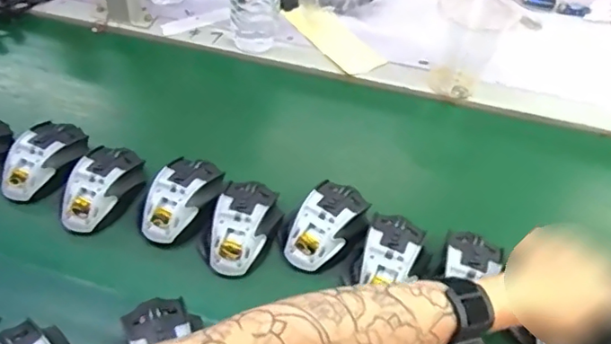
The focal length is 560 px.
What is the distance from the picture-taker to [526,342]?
1.799 feet

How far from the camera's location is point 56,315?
510mm

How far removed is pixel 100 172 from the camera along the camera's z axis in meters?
0.603

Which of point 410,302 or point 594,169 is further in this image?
point 594,169

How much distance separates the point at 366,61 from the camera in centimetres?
81.5

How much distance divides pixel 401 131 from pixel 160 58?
0.365m

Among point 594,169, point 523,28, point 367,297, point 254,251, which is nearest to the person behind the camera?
point 367,297

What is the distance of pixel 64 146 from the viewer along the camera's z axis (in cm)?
63.1

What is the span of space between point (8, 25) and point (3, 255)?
0.450 meters

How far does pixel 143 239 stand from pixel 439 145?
1.405ft

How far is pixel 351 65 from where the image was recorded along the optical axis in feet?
2.680

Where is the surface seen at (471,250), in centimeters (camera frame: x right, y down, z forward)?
(16.6, 7.9, 58.4)

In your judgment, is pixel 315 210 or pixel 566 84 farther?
pixel 566 84

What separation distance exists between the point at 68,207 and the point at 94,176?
1.73 inches

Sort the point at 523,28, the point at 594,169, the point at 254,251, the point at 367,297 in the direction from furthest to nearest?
the point at 523,28
the point at 594,169
the point at 254,251
the point at 367,297

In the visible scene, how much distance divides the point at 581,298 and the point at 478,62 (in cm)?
35.7

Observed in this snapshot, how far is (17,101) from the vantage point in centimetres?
72.1

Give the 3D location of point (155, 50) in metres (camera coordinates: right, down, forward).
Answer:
(-0.225, -0.182, 0.814)

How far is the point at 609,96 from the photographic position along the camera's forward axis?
2.680ft

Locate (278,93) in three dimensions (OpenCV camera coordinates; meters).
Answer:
(-0.040, -0.111, 0.786)

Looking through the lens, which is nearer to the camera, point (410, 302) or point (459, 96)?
point (410, 302)

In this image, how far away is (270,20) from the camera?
2.589ft

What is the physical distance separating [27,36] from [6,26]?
3.7 cm
